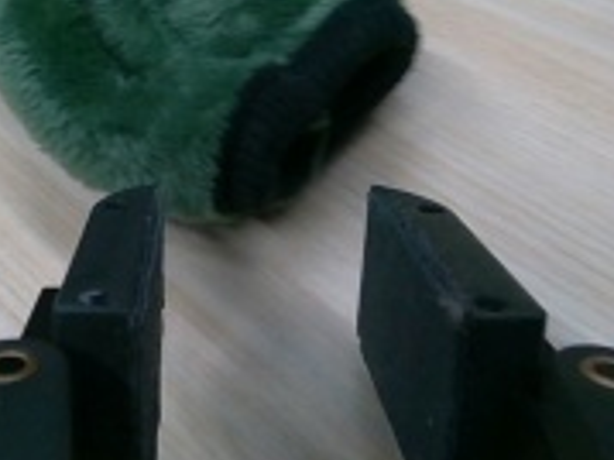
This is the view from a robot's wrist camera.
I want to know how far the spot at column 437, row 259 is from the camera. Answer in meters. It's roughly 0.079 m from the lens.
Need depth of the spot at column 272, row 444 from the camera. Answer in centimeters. About 11.4 cm from the camera.
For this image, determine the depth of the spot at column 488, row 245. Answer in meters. That's 0.132 m.
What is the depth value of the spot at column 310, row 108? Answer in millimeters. I'd say 125 mm.
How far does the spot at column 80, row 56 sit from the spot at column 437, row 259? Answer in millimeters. Best guess: 83 mm.
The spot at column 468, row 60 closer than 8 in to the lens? yes
